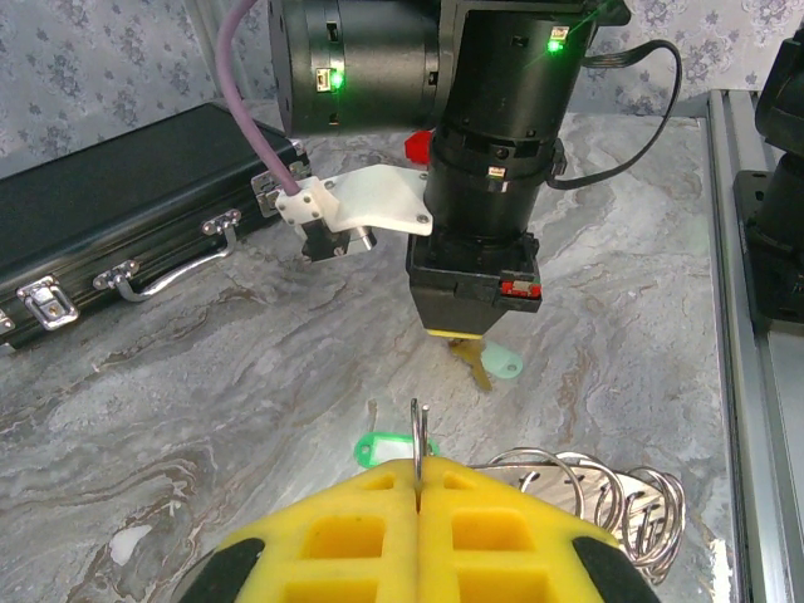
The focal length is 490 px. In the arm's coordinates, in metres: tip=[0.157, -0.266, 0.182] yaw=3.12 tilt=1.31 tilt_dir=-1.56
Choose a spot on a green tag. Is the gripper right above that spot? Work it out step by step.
Green tag: at (378, 446)
Where the gripper would land: below the picture
Error right in the picture ~ -0.040 m
Error up in the picture ~ 0.116 m
Picture right, in the arm's axes = (cos(yaw), sin(yaw)) = (cos(3.12), sin(3.12)) = (-1.000, 0.022)
Picture up, in the arm's axes = (-sin(yaw), cos(yaw)) = (-0.022, -1.000)
Move = error right * picture right + error up * picture up = -0.040 * (-1.000, 0.022) + 0.116 * (-0.022, -1.000) = (0.037, -0.117) m
New position = tip + move = (0.157, -0.266) + (0.037, -0.117) = (0.194, -0.383) m
Distance to move = sqrt(0.037**2 + (-0.117)**2) = 0.123 m
Lined up (within 0.02 m)? 0.123 >= 0.02, so no
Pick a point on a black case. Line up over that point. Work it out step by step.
Black case: at (132, 204)
Where the gripper would land: below the picture
Error right in the picture ~ -0.244 m
Error up in the picture ~ 0.310 m
Picture right, in the arm's axes = (cos(yaw), sin(yaw)) = (cos(3.12), sin(3.12)) = (-1.000, 0.022)
Picture up, in the arm's axes = (-sin(yaw), cos(yaw)) = (-0.022, -1.000)
Move = error right * picture right + error up * picture up = -0.244 * (-1.000, 0.022) + 0.310 * (-0.022, -1.000) = (0.237, -0.315) m
New position = tip + move = (0.157, -0.266) + (0.237, -0.315) = (0.394, -0.581) m
Distance to move = sqrt(0.237**2 + (-0.315)**2) = 0.394 m
Already lined up (within 0.02 m)? 0.394 >= 0.02, so no
